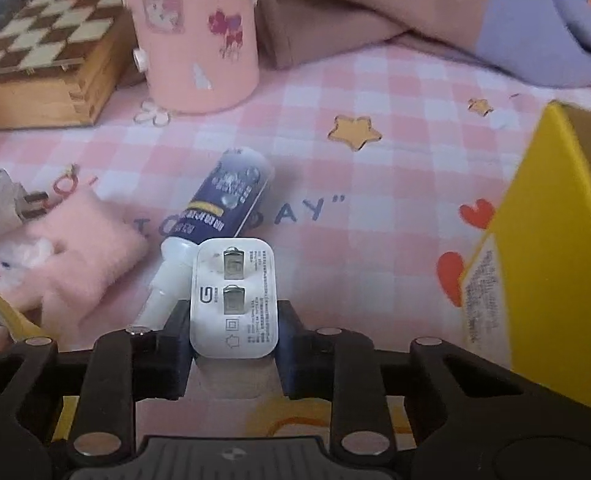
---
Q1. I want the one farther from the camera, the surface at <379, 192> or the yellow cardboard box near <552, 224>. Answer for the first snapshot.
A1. the surface at <379, 192>

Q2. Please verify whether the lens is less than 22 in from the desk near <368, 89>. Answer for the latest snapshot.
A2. yes

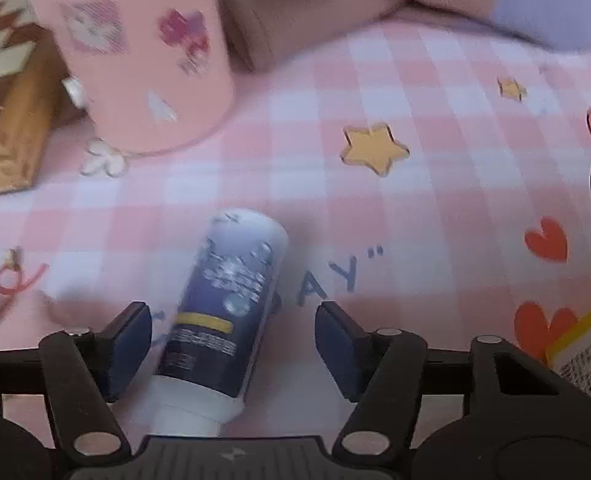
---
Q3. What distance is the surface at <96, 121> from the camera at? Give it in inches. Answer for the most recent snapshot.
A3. 9 in

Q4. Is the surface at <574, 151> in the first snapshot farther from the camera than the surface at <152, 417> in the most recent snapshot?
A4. no

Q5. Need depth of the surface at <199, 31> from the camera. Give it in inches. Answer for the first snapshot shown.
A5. 10 in

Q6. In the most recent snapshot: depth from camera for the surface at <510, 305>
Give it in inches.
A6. 7 in

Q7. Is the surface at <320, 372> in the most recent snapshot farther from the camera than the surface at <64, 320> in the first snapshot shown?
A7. no

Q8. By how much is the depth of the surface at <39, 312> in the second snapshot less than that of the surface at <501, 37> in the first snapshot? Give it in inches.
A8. 7 in

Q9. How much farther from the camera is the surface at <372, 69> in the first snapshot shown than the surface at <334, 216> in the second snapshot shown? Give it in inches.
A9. 5 in

